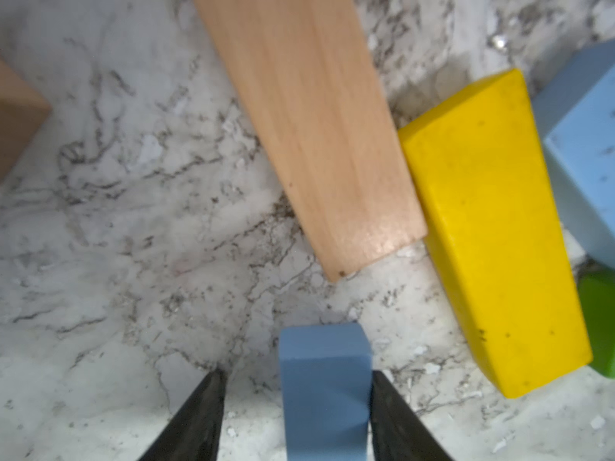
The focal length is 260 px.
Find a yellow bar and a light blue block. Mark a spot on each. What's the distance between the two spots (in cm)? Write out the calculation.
Yellow bar: at (472, 145), depth ≈ 6.3 cm
Light blue block: at (595, 108), depth ≈ 6.1 cm
Gap across the image ≈ 2.9 cm
Depth gap = 6.3 - 6.1 = 0.2 cm
Straight-line distance = √(gap across the image² + depth gap²) = √(2.9² + 0.2²) = 2.9 cm
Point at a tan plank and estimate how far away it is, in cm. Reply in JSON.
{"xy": [293, 52], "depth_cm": 5.7}
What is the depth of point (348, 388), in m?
0.081
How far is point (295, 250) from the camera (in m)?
0.085
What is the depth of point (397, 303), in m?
0.093
